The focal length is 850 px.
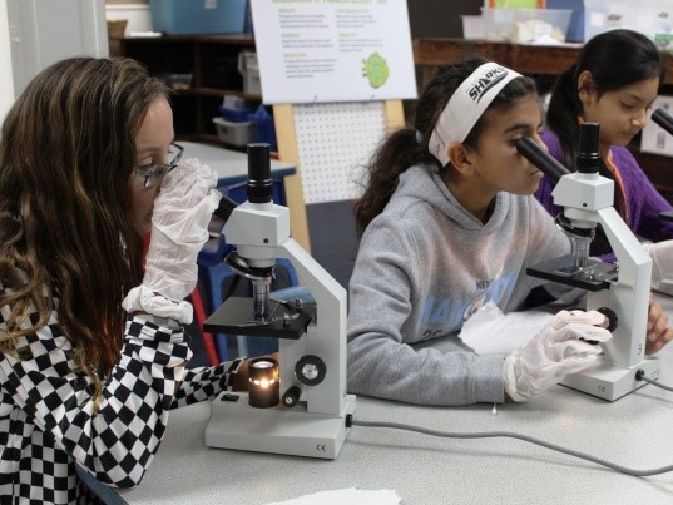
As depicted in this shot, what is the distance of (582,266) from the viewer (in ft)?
4.37

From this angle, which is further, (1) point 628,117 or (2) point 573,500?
(1) point 628,117

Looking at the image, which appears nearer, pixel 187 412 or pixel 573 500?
pixel 573 500

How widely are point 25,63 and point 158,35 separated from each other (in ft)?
11.7

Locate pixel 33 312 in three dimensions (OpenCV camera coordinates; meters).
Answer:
(-0.37, 0.07, 1.05)

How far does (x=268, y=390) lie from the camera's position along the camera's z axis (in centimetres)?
113

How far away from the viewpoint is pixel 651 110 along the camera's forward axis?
6.41ft

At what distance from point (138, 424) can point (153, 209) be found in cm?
28

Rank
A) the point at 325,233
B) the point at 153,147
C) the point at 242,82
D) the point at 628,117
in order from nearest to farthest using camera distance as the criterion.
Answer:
the point at 153,147, the point at 628,117, the point at 325,233, the point at 242,82

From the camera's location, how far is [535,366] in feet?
3.88

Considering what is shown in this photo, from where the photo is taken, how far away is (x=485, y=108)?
4.79 ft

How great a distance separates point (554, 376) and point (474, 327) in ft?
1.00

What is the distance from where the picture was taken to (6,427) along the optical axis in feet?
3.64

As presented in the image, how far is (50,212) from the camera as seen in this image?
112cm

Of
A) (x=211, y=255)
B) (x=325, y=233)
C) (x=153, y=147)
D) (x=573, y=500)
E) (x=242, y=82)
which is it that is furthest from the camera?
(x=242, y=82)

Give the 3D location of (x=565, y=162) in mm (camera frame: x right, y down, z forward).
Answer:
(520, -205, 1922)

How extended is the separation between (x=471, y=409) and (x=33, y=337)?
601mm

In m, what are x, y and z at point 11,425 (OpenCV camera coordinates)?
(-0.42, 0.23, 1.11)

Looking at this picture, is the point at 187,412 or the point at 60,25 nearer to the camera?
the point at 187,412

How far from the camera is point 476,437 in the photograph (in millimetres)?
1118

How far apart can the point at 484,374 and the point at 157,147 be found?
0.56 metres

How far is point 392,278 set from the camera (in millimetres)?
1352

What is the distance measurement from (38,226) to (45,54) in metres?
1.31
